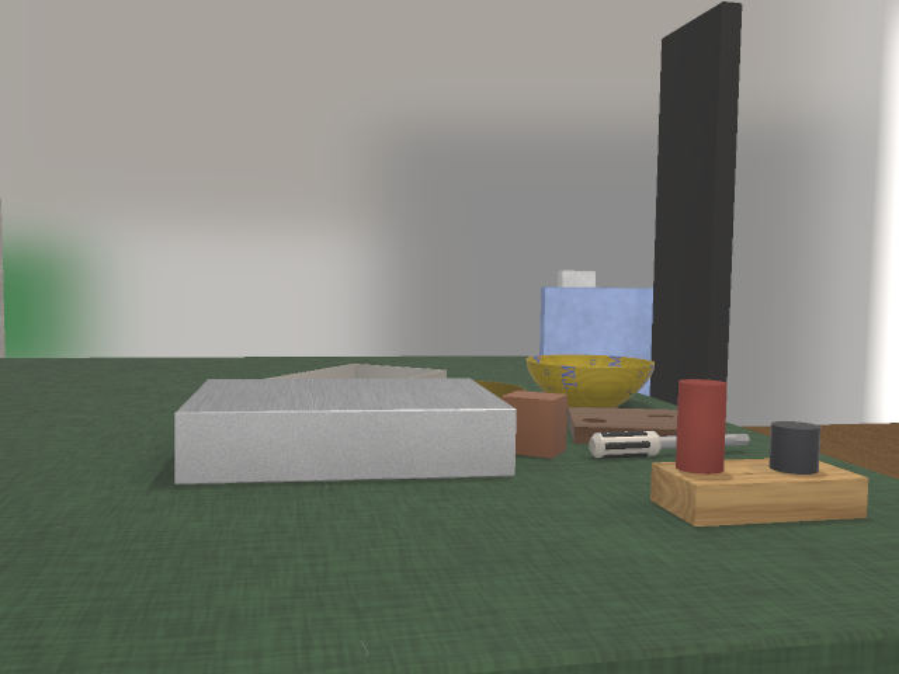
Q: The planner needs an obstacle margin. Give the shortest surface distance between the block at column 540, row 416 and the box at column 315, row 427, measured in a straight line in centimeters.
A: 0.6
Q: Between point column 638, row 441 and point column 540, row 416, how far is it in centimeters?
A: 6.1
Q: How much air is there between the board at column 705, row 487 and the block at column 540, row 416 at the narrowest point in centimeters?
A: 10.0
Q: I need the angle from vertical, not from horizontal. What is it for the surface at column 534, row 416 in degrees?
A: 0
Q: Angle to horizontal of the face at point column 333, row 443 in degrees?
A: 90
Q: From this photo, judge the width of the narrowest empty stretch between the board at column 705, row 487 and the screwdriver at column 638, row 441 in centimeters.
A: 8.6
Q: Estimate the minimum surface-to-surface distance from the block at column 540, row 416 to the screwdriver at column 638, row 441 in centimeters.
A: 1.9
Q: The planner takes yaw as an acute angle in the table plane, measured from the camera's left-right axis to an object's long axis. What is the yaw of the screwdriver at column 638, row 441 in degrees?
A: 15
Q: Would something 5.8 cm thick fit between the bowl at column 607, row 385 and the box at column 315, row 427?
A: yes
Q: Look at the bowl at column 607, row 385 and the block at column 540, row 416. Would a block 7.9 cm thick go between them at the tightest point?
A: yes
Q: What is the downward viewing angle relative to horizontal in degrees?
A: 4
